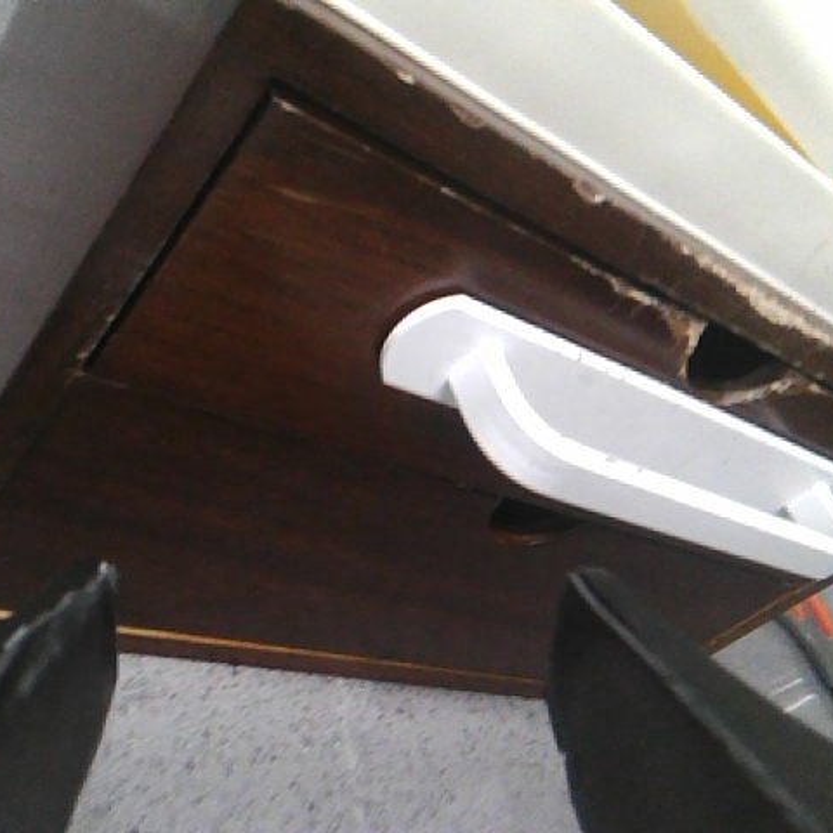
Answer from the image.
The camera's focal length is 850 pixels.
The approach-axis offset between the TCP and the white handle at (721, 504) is 11.3 centimetres.
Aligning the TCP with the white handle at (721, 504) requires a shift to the right.
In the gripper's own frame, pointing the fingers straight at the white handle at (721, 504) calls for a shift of 10.7 centimetres right and 4.4 centimetres down.
